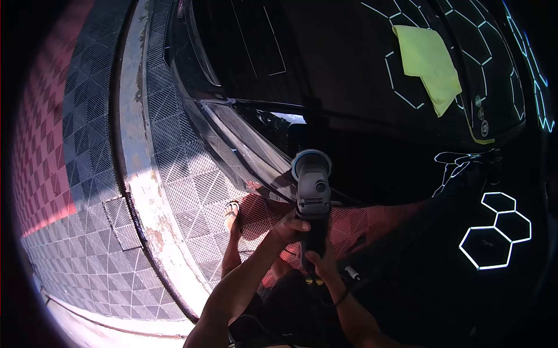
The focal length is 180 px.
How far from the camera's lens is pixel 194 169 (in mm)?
986

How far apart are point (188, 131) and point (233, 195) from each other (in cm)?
47.7

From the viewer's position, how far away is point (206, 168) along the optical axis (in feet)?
3.28

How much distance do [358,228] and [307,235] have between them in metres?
1.20

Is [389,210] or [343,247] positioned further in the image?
[389,210]

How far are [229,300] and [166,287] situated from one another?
136.9 centimetres

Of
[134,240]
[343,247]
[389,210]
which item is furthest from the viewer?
[389,210]

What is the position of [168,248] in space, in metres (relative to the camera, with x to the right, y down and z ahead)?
(-0.843, 0.540, 0.978)

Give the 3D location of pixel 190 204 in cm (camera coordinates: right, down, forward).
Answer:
(-61.0, 20.1, 99.9)

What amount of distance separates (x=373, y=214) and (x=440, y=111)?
127.8 cm

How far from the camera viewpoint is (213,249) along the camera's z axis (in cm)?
105.6

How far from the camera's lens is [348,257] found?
1.36 meters

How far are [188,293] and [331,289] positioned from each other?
4.357ft

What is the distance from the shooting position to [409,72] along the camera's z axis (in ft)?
0.93

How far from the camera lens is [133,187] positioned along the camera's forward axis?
87.6cm

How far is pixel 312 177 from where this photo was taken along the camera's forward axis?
31.3cm

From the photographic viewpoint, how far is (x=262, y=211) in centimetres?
112.3

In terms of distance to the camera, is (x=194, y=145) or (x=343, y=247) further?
(x=343, y=247)

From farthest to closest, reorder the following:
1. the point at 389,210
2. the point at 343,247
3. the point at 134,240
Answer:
the point at 389,210
the point at 343,247
the point at 134,240

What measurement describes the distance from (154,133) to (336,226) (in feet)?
4.70

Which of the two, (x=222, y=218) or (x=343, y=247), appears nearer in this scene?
(x=222, y=218)

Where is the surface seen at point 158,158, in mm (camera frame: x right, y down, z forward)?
(-800, -90, 899)

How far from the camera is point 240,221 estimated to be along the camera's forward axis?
1066 millimetres
